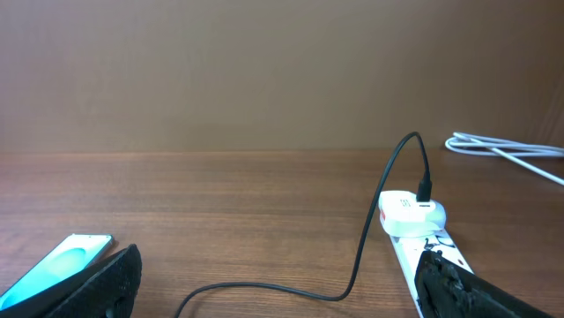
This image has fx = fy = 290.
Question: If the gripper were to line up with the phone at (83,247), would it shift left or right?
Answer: left

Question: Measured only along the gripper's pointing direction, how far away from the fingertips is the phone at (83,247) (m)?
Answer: ~0.212 m

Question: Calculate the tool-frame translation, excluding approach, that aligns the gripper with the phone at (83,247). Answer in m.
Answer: left: 0.255 m; down: 0.186 m

